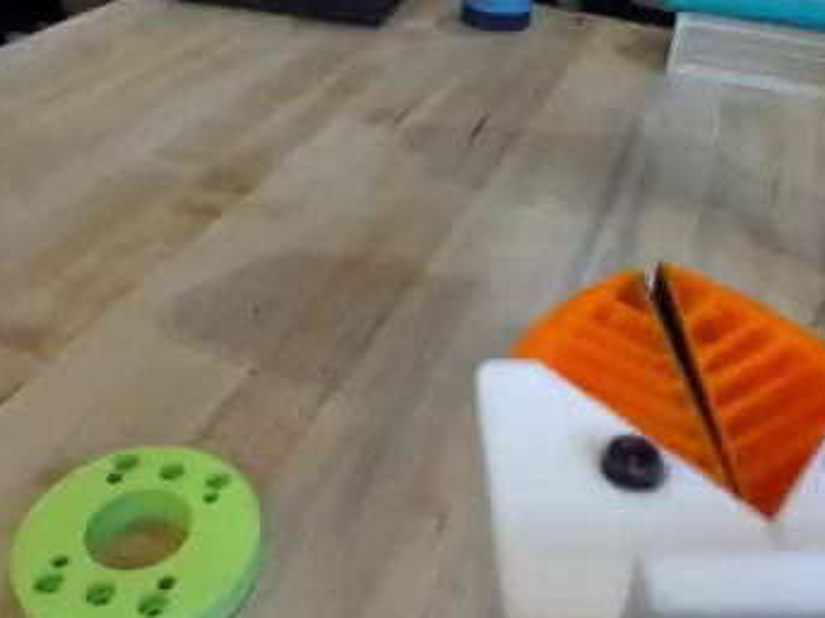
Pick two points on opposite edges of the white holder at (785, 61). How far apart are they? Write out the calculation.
True span ≈ 5.6 cm
Edges: (773, 90), (782, 28)
Span in the image = √((782 − 773)² + (90 − 28)²) = 63 px
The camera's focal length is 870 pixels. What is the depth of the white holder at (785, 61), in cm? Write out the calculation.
Distance from the camera = focal length × true span ÷ span in the image = 870 × 5.6 ÷ 63 = 77.3 cm
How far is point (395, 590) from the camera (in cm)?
33.8
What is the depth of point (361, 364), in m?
0.446
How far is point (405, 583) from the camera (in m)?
0.340
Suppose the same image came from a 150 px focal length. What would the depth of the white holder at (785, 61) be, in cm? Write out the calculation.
Distance from the camera = focal length × true span ÷ span in the image = 150 × 5.6 ÷ 63 = 13.3 cm
